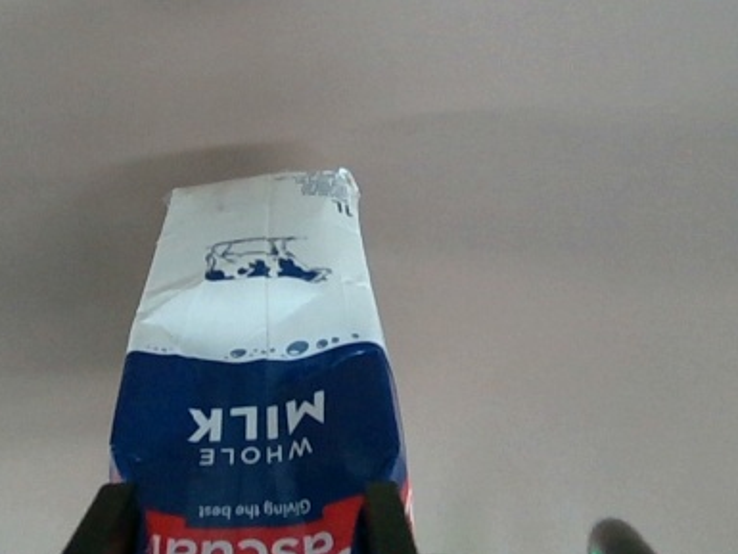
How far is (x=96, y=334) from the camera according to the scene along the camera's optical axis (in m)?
0.434

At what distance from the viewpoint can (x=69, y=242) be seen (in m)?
0.403

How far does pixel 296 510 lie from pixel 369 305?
0.059 m

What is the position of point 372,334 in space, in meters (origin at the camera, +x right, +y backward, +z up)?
(0.000, -0.184, -0.014)

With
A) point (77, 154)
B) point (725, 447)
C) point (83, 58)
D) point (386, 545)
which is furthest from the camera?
point (725, 447)

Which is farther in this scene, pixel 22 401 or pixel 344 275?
pixel 22 401

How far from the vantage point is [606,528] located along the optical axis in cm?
13.6

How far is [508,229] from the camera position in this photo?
423 mm

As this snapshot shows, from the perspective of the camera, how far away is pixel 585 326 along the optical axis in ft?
1.507

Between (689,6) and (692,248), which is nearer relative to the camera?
(689,6)

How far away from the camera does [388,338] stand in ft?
1.483

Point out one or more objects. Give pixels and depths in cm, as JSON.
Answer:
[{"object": "milk", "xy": [255, 445], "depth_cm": 16.1}]

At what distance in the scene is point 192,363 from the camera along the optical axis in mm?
177

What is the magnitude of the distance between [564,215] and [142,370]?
0.300m

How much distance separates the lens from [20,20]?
343 millimetres

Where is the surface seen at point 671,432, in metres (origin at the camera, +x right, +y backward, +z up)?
(0.195, -0.506, -0.100)

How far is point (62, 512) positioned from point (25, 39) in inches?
12.75

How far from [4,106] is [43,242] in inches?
3.12
